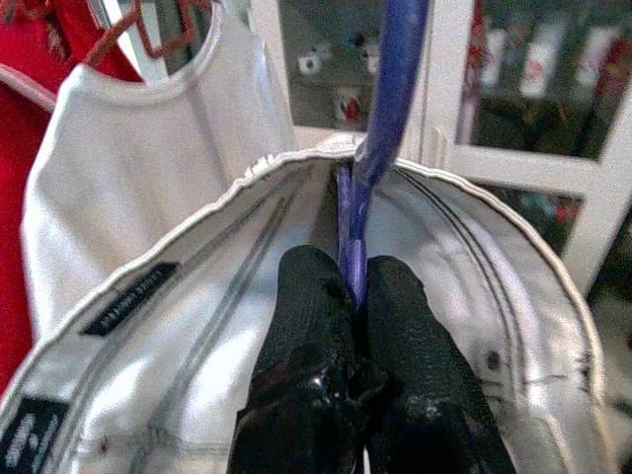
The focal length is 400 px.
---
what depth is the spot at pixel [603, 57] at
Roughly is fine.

68 cm

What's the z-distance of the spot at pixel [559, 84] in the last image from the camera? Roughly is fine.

72 cm

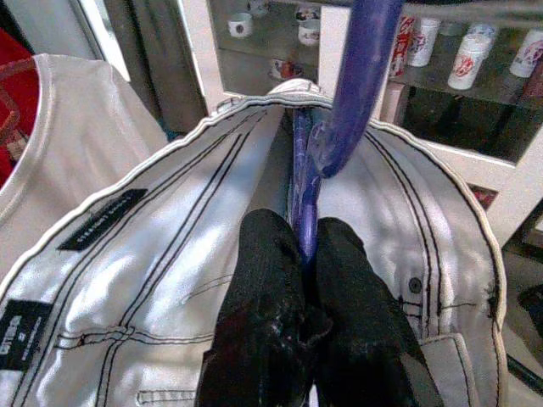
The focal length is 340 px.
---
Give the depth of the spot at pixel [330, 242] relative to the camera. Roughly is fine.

8 cm

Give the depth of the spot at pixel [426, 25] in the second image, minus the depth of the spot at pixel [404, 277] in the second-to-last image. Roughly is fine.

54 cm

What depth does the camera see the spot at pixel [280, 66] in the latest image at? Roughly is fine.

86 cm

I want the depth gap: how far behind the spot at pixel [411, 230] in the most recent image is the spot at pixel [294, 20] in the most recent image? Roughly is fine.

67 cm

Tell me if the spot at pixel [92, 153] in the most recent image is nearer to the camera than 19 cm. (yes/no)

No

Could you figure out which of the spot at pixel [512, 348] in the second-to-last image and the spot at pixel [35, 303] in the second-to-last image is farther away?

The spot at pixel [35, 303] in the second-to-last image

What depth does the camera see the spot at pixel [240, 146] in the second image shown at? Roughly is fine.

12 cm

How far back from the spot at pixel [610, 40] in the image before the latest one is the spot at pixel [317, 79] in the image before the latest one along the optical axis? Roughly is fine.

25 cm

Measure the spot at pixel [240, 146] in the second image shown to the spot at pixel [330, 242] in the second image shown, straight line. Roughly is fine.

6 cm

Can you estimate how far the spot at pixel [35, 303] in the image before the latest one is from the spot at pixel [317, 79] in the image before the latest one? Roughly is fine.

78 cm

